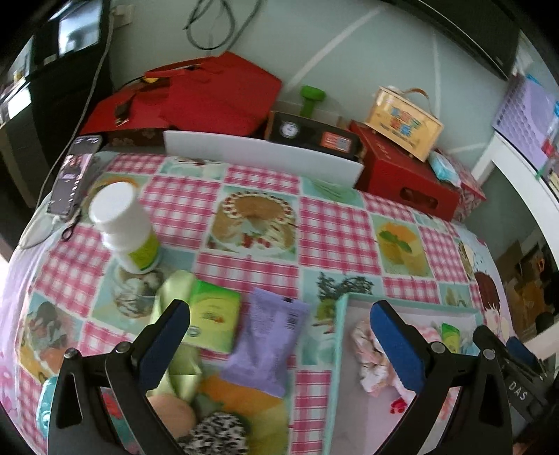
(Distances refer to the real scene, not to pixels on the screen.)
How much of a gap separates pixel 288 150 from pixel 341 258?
22.1cm

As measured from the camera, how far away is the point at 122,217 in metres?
0.145

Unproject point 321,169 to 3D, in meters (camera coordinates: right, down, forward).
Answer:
(0.083, -0.137, 0.395)

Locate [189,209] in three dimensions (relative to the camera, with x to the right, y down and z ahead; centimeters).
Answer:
(-12.4, -4.3, 27.9)

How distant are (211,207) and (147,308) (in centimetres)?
16.0

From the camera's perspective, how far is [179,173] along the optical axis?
12.35 inches

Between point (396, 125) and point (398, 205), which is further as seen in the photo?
point (396, 125)

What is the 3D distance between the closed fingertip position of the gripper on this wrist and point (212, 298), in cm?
8.9

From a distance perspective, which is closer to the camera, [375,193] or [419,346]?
[419,346]

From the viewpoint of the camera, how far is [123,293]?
0.195 m

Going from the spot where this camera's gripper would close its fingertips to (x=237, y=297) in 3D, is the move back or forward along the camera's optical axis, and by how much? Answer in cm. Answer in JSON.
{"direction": "forward", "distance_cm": 7.1}

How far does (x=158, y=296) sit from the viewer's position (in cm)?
19.8

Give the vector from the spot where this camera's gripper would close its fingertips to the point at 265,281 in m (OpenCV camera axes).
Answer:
(-0.014, 0.012, 0.111)

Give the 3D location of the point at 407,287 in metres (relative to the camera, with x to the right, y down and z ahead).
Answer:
(0.190, 0.069, 0.270)

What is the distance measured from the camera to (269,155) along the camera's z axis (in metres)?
0.380

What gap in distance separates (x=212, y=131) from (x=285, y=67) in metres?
0.343

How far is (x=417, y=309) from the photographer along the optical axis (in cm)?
23.1

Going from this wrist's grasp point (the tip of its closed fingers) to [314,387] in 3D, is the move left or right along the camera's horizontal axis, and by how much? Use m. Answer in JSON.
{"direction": "right", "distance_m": 0.037}

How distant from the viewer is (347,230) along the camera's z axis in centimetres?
31.2

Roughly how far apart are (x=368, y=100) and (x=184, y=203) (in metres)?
0.604

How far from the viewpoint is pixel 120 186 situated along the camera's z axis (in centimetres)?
15.6

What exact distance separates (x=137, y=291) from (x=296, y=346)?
18.6cm

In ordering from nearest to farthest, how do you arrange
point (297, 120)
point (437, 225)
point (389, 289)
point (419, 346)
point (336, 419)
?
point (419, 346) → point (336, 419) → point (389, 289) → point (297, 120) → point (437, 225)

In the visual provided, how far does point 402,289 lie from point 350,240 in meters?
0.106

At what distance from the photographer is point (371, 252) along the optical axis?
296mm

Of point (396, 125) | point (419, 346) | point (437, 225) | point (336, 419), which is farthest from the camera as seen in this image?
point (396, 125)

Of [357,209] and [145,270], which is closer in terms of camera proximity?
[145,270]
